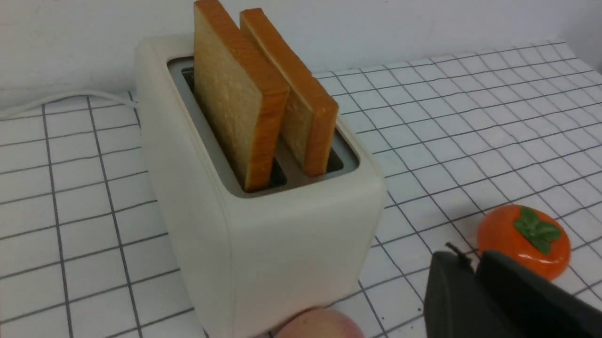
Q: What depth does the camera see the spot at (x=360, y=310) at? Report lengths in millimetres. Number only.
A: 396
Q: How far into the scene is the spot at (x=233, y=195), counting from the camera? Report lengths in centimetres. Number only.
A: 25.7
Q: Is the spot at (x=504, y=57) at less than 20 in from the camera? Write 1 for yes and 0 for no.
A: 0
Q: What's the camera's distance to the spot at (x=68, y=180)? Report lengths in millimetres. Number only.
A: 440
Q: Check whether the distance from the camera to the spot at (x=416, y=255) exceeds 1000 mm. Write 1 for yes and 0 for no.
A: 0
